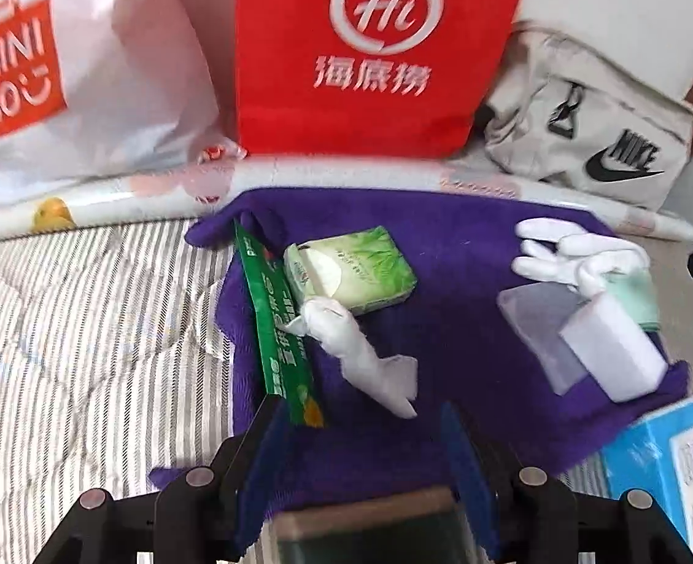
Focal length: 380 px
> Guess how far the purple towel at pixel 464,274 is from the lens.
28.5 centimetres
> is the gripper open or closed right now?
the gripper is open.
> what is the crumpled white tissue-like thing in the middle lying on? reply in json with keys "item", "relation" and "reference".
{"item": "crumpled white tissue-like thing", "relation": "on", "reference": "purple cloth"}
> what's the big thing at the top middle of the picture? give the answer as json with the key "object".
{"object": "red bag"}
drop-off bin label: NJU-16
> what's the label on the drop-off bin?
the drop-off bin label is NJU-16.
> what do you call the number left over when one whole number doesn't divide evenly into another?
the remainder
